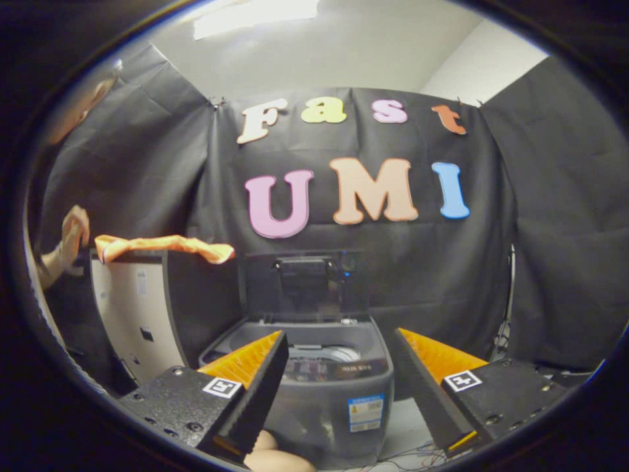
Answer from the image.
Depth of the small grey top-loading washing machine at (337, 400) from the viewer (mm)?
253 mm
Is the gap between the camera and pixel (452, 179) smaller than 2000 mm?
Yes
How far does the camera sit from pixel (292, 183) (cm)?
83.7 cm
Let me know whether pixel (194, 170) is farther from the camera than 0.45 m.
Yes
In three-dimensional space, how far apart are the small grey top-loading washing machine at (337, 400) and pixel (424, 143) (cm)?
108.1 cm
